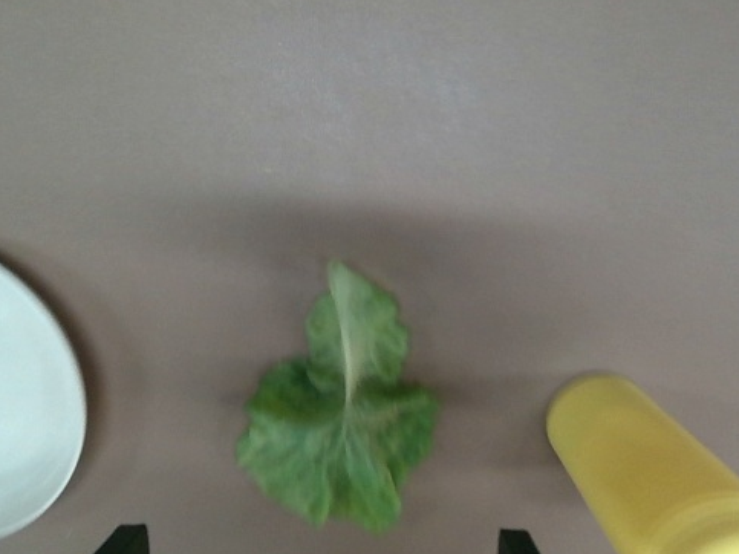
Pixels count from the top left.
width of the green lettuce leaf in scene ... 10.8 centimetres
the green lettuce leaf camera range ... 36.0 centimetres
